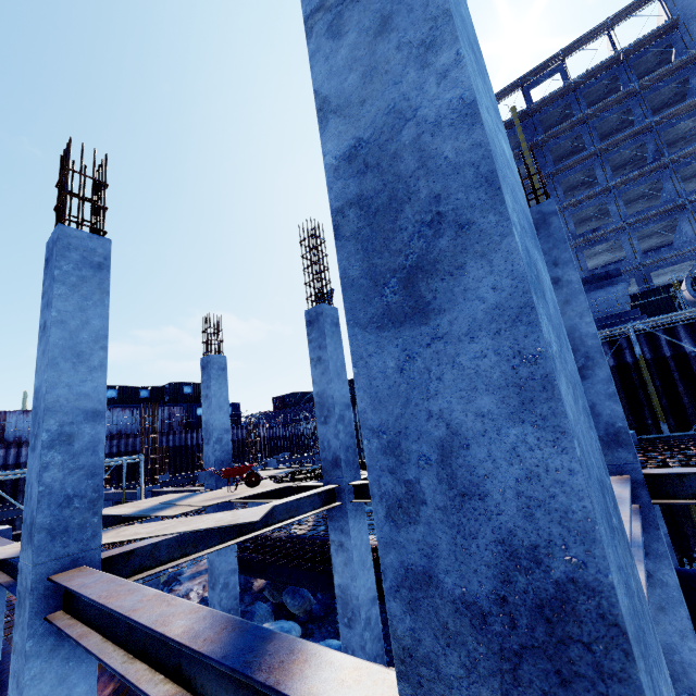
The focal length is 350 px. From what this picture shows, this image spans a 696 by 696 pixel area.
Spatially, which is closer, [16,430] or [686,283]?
[686,283]

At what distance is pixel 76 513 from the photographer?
392 centimetres

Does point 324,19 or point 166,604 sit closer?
point 324,19

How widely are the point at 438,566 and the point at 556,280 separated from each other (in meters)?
5.48

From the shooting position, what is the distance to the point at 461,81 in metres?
1.09

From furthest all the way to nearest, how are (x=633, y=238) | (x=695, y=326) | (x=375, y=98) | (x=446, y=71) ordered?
1. (x=633, y=238)
2. (x=695, y=326)
3. (x=375, y=98)
4. (x=446, y=71)

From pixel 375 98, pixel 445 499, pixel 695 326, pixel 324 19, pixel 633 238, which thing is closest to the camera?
pixel 445 499

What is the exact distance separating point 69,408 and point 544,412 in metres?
5.02

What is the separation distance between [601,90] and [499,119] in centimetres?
4974

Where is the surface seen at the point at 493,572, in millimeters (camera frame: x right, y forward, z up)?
(369, 884, -570)

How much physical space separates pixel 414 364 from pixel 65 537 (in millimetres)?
4723

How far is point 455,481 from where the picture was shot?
0.97 m

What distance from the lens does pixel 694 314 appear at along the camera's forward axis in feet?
35.9

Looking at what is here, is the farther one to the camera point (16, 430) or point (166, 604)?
point (16, 430)

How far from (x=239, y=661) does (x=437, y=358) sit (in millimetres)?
1831

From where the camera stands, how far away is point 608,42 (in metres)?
34.9

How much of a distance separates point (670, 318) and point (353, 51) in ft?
42.5

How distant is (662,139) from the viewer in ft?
101

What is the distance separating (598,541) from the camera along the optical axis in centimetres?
76

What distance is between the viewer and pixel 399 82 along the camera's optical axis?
1.24 metres

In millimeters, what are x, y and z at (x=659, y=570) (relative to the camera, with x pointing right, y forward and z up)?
(3819, 4266, -2726)

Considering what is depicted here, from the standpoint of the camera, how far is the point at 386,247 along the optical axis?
47.3 inches

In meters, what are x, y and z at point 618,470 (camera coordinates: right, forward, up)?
(3.58, 4.61, -1.62)
